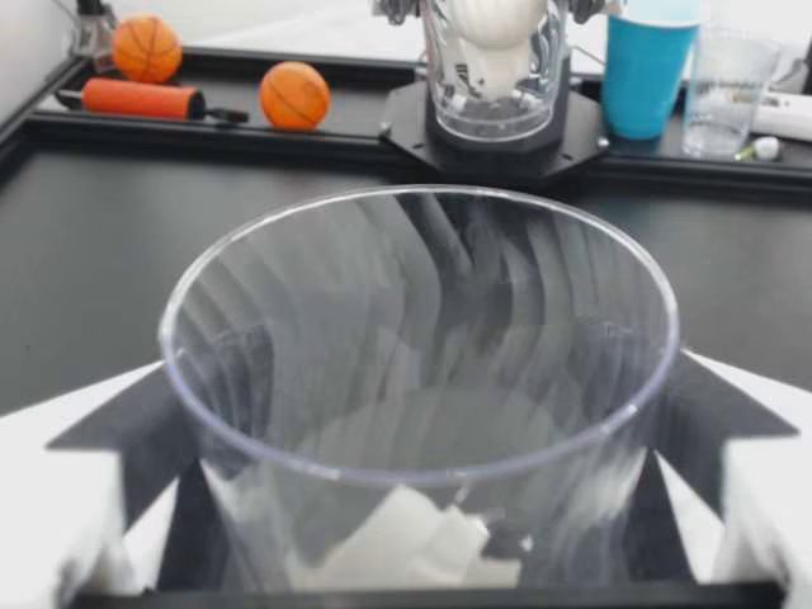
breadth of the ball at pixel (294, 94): 62 mm
